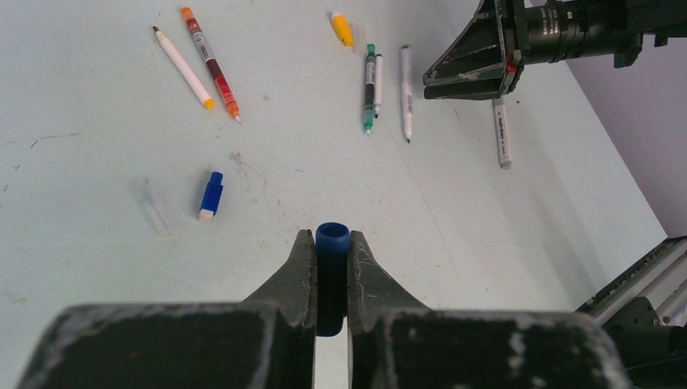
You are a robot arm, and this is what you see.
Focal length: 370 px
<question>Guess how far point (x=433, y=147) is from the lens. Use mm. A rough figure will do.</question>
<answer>418 mm.</answer>
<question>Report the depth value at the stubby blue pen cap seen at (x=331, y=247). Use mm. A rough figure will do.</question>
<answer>117 mm.</answer>
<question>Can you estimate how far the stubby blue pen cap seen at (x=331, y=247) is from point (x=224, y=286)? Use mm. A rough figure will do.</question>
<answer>184 mm.</answer>
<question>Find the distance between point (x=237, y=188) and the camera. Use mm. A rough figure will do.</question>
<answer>303 mm.</answer>
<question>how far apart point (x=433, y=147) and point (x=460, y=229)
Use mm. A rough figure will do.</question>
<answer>96 mm.</answer>
